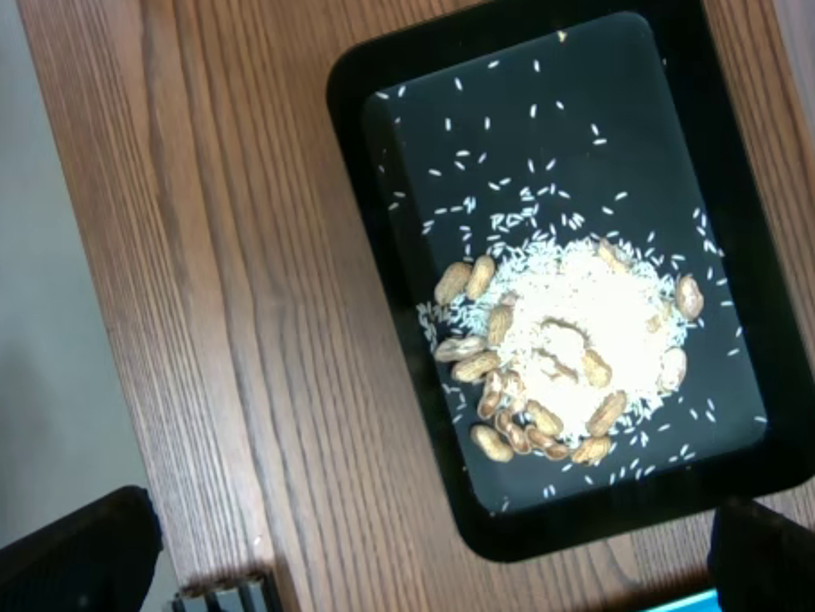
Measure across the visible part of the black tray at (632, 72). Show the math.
True size ≈ 19.4 cm
Edge pixels: (393, 317), (760, 208)
Apparent size = √((760 - 393)² + (317 - 208)²) = 383 px
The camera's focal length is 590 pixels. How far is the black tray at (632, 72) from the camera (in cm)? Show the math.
Depth = focal length × true size / apparent size = 590 × 19.4 / 383 = 29.9 cm
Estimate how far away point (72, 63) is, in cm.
34.0
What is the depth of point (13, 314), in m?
1.169
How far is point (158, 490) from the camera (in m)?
0.344
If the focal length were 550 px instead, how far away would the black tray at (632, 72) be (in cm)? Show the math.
Depth = focal length × true size / apparent size = 550 × 19.4 / 383 = 27.9 cm
